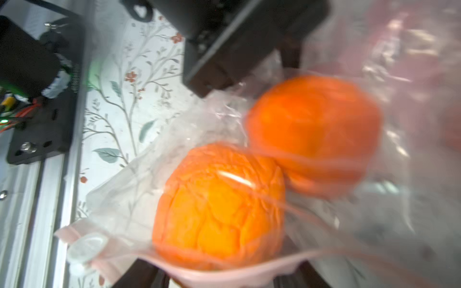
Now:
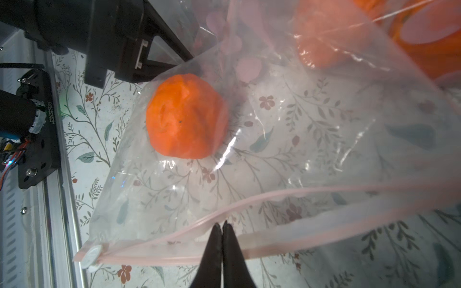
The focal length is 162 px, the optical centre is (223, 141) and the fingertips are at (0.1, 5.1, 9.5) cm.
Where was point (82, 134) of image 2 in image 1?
[109, 120]
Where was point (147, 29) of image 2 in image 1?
[296, 33]
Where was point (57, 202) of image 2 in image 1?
[50, 200]
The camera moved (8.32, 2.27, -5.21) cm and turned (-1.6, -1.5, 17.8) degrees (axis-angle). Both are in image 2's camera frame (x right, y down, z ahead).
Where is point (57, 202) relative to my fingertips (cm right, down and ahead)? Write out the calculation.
In image 1: (50, 200)
Lens distortion: small
With the camera's turn undone = (50, 200) rotated by (1.6, 1.5, -17.8) degrees = (85, 241)
Disparity in y = 241 − 202 = 39 px
Pixels from centre = 241 − 141 = 100 px
Depth = (focal length × move down − pixels from centre × move ahead) / disparity = (162 × 2.27 − 100 × (-5.21)) / 39 = (367.74 − (-521)) / 39 = 888.74 / 39 = 22.8 cm
Right of the camera ≈ -23.5 cm
Down from the camera ≈ 8.1 cm
From the fingertips = (right, down, depth) − fingertips = (-23.5, 8.1, 22.8) − (0.1, 5.1, 9.5) = (-23.6, 3.0, 13.3) cm
Between the fingers? no
